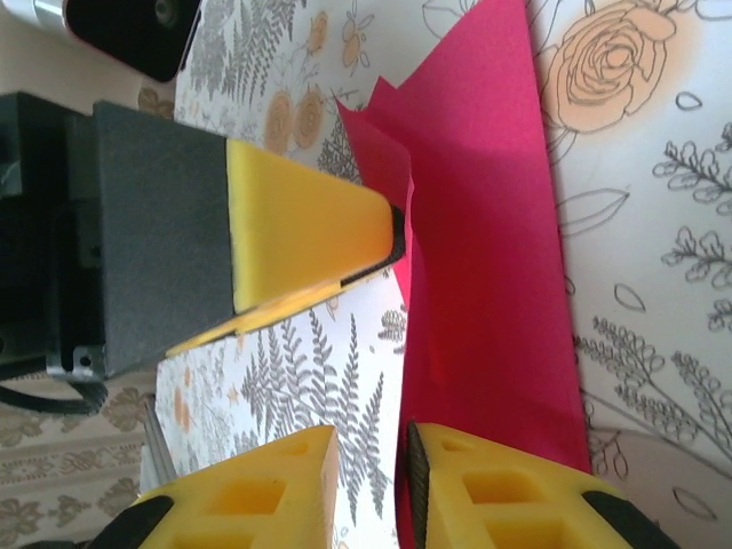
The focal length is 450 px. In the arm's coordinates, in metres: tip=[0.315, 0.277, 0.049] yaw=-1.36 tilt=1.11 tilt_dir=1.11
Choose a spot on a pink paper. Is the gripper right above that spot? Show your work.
Pink paper: at (455, 136)
Going straight down, the gripper lands at: (488, 425)
Gap right in the image ≈ -0.004 m
Gap up in the image ≈ 0.079 m
Image right, in the arm's axes = (cos(yaw), sin(yaw)) = (cos(-1.36), sin(-1.36)) = (0.209, -0.978)
Image up, in the arm's axes = (-sin(yaw), cos(yaw)) = (0.978, 0.209)
Move = gap right · image right + gap up · image up = -0.004 · (0.209, -0.978) + 0.079 · (0.978, 0.209) = (0.076, 0.020) m
Goal = tip + move = (0.315, 0.277) + (0.076, 0.020) = (0.391, 0.297) m
Length of the move = √(0.076² + 0.020²) = 0.079 m
Lined up (within 0.02 m)? 0.079 ≥ 0.02, so no
